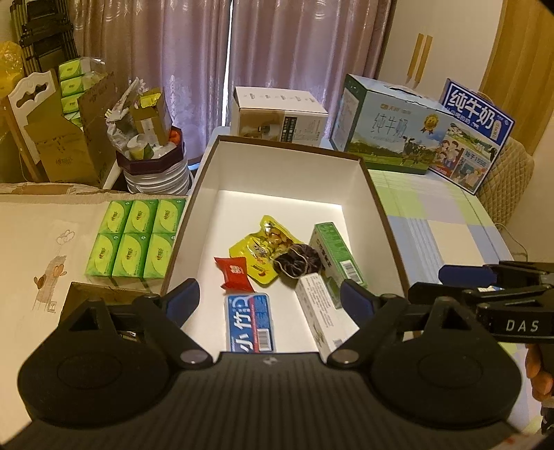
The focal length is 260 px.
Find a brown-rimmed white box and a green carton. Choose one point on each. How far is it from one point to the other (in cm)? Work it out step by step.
Brown-rimmed white box: at (277, 180), depth ≈ 43.3 cm
Green carton: at (334, 256), depth ≈ 31.7 cm
Offset across the image ≈ 13.2 cm
Depth offset = 43.3 − 31.7 = 11.6 cm
Straight-line distance = √(offset across the image² + depth offset²) = √(13.2² + 11.6²) = 17.6 cm
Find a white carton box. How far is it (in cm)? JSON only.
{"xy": [277, 116], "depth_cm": 44.6}
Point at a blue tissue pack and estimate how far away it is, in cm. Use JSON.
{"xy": [251, 322], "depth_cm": 26.6}
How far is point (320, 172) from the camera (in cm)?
41.7
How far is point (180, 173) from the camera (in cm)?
97.6
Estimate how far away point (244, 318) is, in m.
0.268
